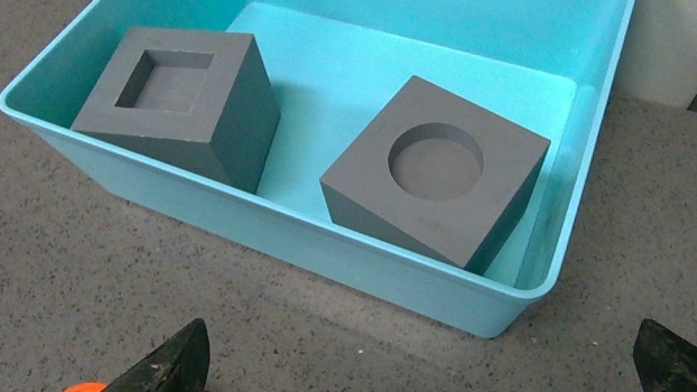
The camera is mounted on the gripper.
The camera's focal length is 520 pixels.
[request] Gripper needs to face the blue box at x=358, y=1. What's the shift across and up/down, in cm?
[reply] 1.8 to the left / 1.0 up
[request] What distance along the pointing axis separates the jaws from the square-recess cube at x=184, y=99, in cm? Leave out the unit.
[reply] 24.6
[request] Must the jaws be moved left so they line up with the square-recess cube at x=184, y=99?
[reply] Yes.
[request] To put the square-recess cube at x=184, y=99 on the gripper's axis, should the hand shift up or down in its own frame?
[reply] down
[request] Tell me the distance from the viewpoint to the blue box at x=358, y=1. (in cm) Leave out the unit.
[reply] 42.8
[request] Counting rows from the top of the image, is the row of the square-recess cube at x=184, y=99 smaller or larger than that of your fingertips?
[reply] Smaller.
